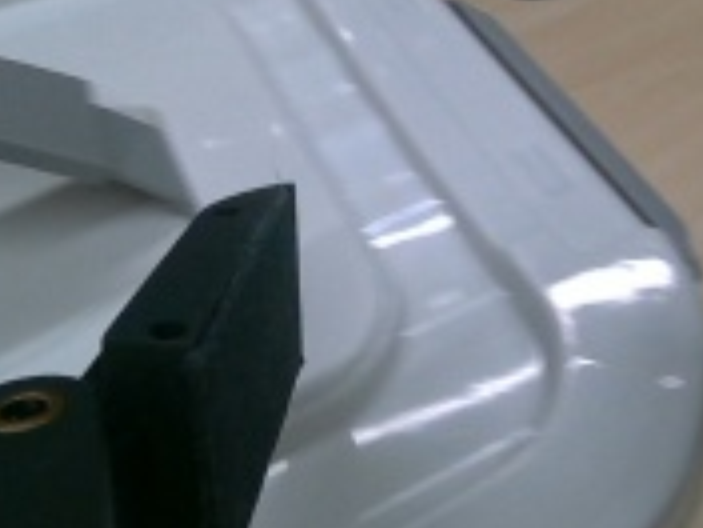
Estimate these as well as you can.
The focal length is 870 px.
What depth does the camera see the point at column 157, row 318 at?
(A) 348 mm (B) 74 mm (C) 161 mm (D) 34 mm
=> B
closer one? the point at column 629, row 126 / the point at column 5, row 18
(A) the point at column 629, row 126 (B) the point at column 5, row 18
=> B
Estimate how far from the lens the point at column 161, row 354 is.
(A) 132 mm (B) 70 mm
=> B
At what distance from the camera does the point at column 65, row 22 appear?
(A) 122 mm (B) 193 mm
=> B
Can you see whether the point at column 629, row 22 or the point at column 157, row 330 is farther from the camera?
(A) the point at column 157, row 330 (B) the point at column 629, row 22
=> B
